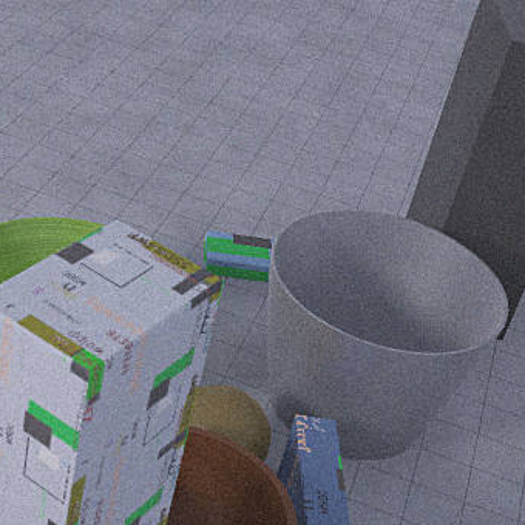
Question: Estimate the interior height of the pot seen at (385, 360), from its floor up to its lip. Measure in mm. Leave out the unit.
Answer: 97

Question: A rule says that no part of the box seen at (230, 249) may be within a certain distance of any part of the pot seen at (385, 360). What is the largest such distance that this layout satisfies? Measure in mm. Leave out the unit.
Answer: 67

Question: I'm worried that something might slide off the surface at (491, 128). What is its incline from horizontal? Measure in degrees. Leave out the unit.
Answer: 90

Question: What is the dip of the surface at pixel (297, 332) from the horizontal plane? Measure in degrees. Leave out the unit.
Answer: 80

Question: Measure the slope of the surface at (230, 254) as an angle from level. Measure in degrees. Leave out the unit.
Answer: 2

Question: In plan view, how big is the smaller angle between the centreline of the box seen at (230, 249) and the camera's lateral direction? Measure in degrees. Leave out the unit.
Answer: 4

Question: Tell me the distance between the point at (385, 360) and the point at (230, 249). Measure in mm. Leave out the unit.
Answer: 223

